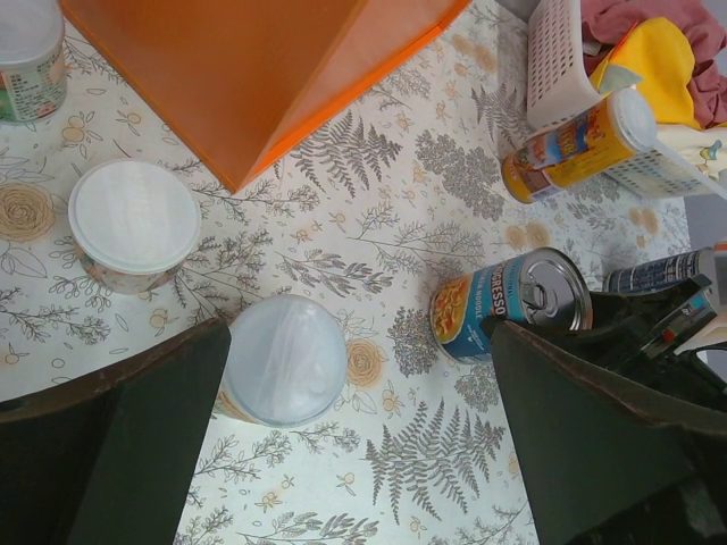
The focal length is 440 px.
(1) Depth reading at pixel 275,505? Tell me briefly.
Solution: Depth: 31.0 cm.
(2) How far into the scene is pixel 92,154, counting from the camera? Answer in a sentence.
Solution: It's about 30.2 cm away.
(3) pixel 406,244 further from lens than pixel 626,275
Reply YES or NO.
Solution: NO.
